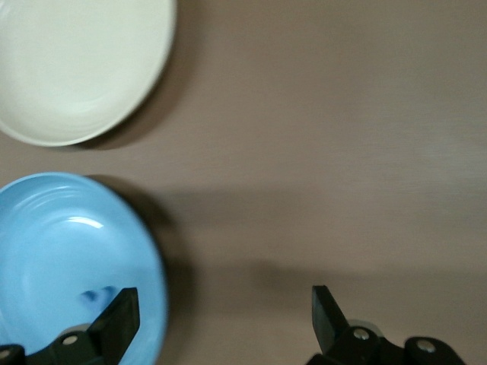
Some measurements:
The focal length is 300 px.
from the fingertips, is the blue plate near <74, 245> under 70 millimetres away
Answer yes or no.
no
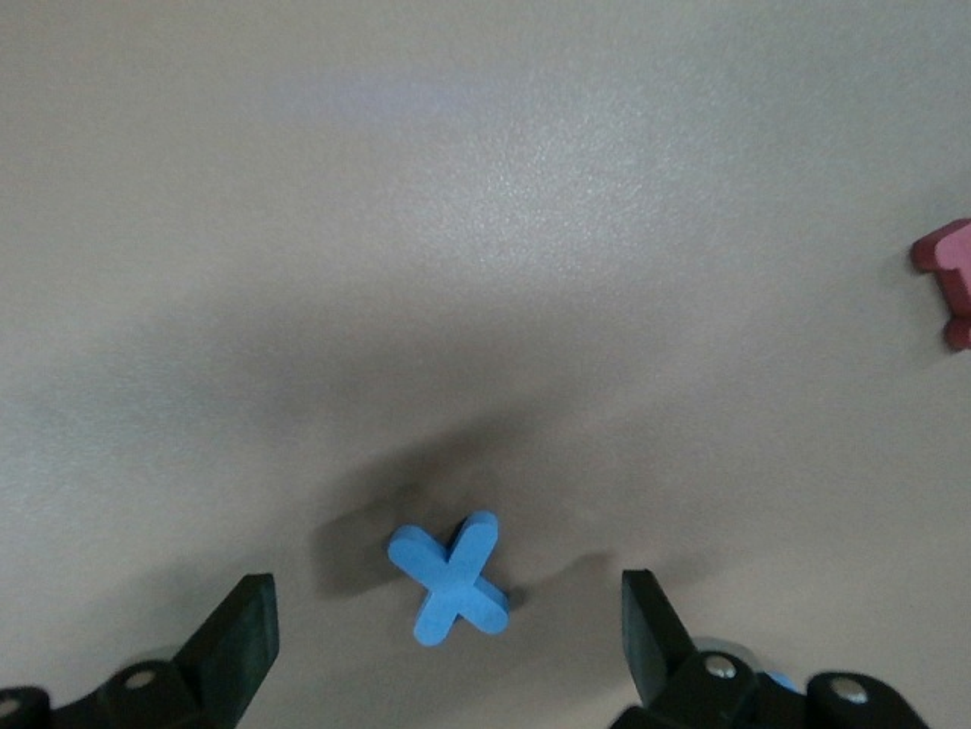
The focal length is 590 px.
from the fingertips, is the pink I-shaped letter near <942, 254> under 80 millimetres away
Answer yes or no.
no
